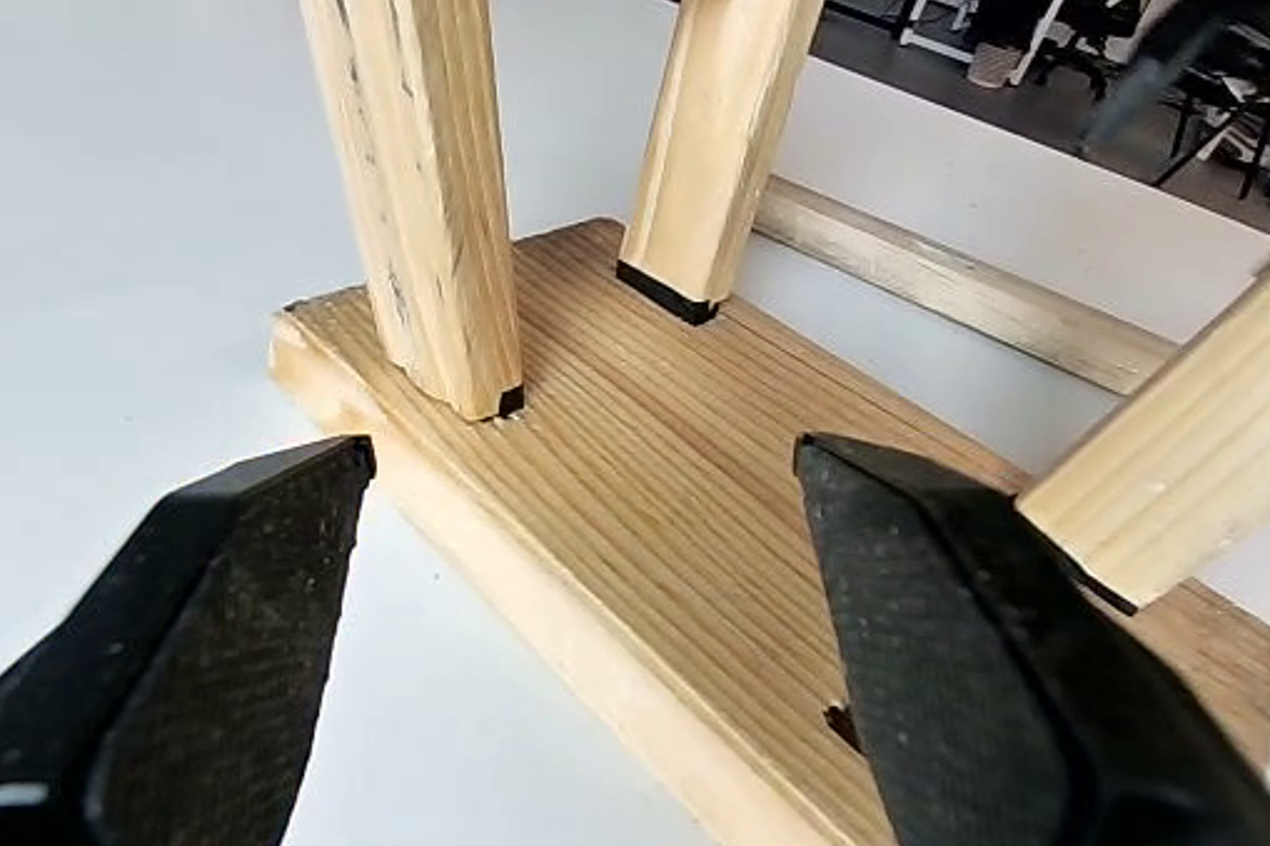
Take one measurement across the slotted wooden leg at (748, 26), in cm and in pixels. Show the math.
Real size ≈ 3.7 cm
Edge pixels: (681, 7), (806, 43)
Apparent size = √((806 − 681)² + (43 − 7)²) = 130 px
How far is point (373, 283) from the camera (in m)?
0.183
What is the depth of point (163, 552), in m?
0.065
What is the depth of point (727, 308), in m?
0.261
